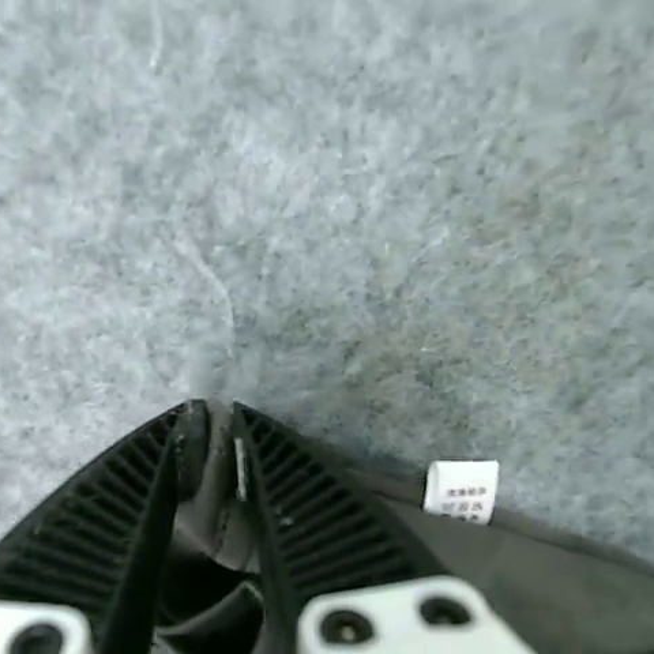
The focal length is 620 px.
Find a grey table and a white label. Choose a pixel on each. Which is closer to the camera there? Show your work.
Grey table: at (229, 164), depth ≈ 11.1 cm
White label: at (459, 492), depth ≈ 13.9 cm
Comparison: 11.1 < 13.9
Closer: grey table
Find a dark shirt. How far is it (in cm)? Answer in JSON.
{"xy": [555, 574], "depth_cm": 14.3}
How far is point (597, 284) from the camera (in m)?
0.12
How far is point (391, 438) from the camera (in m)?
0.13
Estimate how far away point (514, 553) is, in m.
0.14
